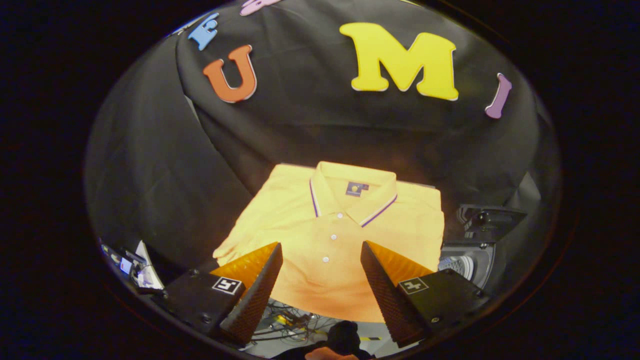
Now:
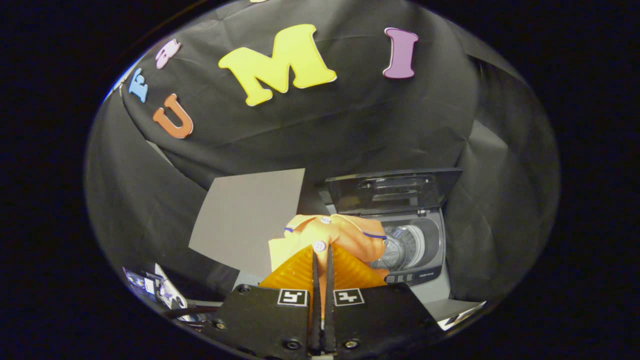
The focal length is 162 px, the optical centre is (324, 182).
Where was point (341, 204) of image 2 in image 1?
hidden
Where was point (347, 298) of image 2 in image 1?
on the gripper
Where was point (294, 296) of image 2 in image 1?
on the gripper
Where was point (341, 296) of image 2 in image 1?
on the gripper
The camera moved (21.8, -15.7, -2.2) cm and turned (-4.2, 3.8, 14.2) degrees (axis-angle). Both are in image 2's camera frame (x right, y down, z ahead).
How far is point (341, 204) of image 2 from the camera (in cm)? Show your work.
Same point in image 1: hidden, so can't triangulate
Depth by eye ≈ 49.1 cm
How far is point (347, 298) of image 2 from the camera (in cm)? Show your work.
Same point in image 1: it moves with the camera, so can't triangulate
Depth by eye ≈ 5.8 cm
